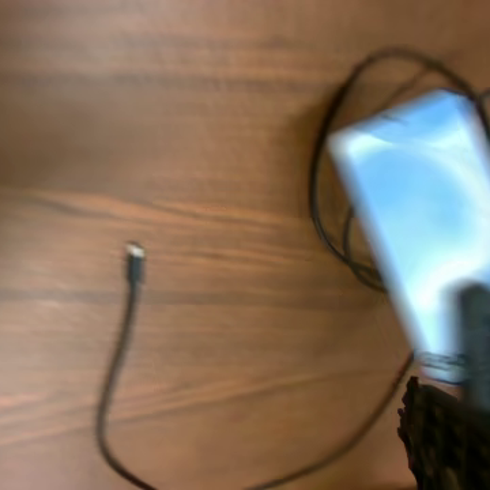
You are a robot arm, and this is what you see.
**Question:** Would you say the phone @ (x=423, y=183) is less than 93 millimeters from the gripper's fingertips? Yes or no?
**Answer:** No.

